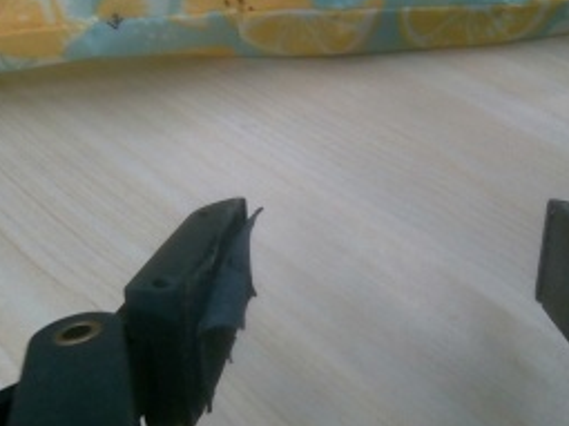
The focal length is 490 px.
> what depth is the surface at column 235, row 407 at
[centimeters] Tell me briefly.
12.6 cm from the camera.
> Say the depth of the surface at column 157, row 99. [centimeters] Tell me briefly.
Depth: 18.1 cm.
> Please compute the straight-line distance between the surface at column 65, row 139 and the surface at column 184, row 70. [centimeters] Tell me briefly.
roughly 4.8 cm
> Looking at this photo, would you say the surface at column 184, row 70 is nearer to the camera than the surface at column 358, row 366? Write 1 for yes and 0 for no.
0
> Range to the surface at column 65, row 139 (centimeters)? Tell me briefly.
17.7 cm.
